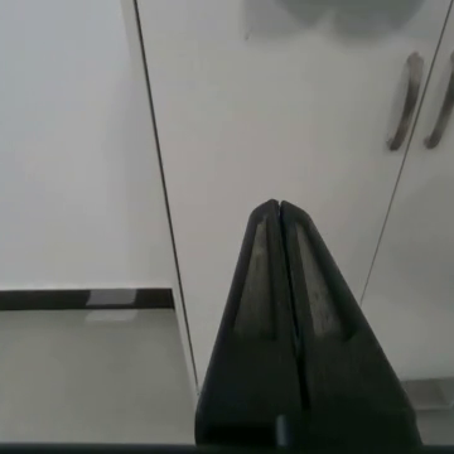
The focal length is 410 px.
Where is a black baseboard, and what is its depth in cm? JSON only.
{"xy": [122, 298], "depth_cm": 74.1}
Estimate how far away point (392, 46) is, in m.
0.274
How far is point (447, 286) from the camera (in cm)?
45.4
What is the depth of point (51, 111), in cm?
50.3
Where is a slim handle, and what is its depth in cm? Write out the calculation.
Pixel: (414, 61)
Edges: (395, 150), (418, 54)
Size in the image = √((418 − 395)² + (150 − 54)²) = 99 px
Physical size ≈ 7.2 cm
Depth = focal length × physical size ÷ size in the image = 410 × 7.2 ÷ 99 = 29.8 cm
